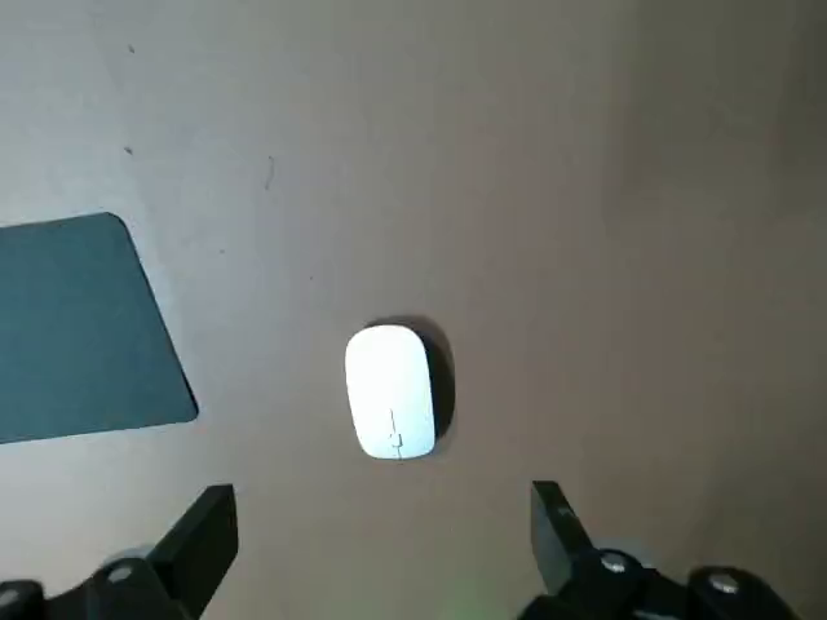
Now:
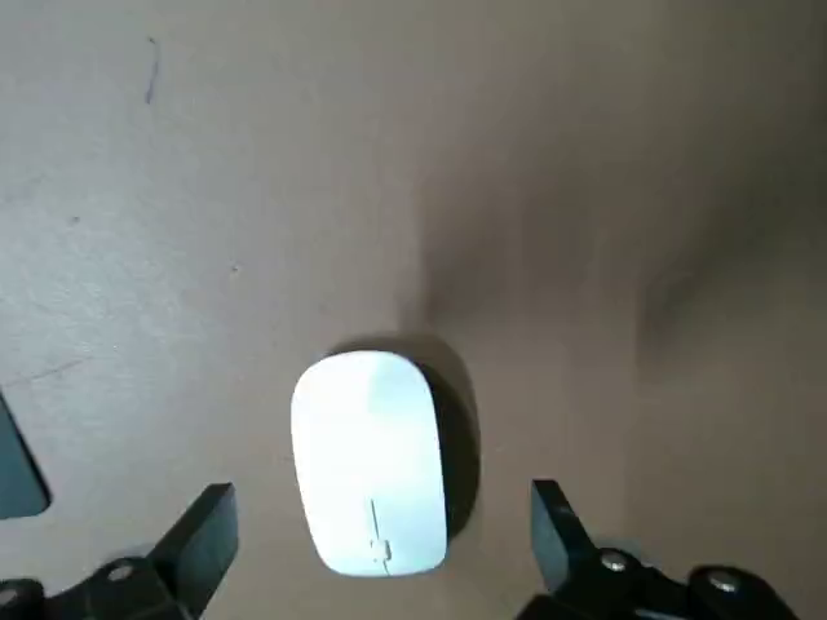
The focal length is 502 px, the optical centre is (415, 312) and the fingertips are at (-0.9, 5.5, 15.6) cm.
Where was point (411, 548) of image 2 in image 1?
[414, 440]
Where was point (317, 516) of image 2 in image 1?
[359, 418]
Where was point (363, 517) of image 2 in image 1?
[386, 420]
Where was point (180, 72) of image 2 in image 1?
[285, 174]
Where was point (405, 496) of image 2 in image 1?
[410, 410]
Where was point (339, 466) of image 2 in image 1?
[372, 390]
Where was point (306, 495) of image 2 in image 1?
[353, 406]
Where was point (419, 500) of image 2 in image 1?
[418, 411]
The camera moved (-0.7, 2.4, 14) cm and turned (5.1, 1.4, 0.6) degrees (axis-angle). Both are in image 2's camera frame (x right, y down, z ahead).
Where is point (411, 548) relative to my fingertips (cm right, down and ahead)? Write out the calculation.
Match in image 1: (414, 440)
Lens distortion: small
Without the rotation = (414, 440) rotated by (-5.1, -1.4, -0.6) degrees = (403, 489)
Parallax in y = 489 - 548 = -59 px
Pixels from centre = 489 - 312 = 177 px
Depth = (focal length * move down - pixels from centre * move ahead) / parallax = (502 * 2.4 - 177 * 14) / (-59) = (1204.8 - 2478) / (-59) = -1273.2 / (-59) = 21.6 cm
Right of the camera = (x - centre x) * depth / focal length = (411 - 415) * 21.6 / 502 = -0.2 cm
Down from the camera = (y - centre y) * depth / focal length = (548 - 312) * 21.6 / 502 = 10.2 cm
From the fingertips = (right, down, depth) - fingertips = (-0.2, 10.2, 21.6) - (-0.9, 5.5, 15.6) = (0.7, 4.7, 6.0) cm
Between the fingers? no
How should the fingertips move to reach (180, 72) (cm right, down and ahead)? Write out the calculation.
Match in image 1: (285, 174)
Lens distortion: small
Without the rotation = (285, 174) rotated by (-5.1, -1.4, -0.6) degrees = (273, 222)
Parallax in y = 222 - 72 = 150 px
Pixels from centre = 222 - 312 = -90 px
Depth = (focal length * move down - pixels from centre * move ahead) / parallax = (502 * 2.4 - (-90) * 14) / 150 = (1204.8 - (-1260)) / 150 = 2464.8 / 150 = 16.4 cm
Right of the camera = (x - centre x) * depth / focal length = (180 - 415) * 16.4 / 502 = -7.7 cm
Down from the camera = (y - centre y) * depth / focal length = (72 - 312) * 16.4 / 502 = -7.8 cm
From the fingertips = (right, down, depth) - fingertips = (-7.7, -7.8, 16.4) - (-0.9, 5.5, 15.6) = (-6.8, -13.3, 0.8) cm
Between the fingers? no
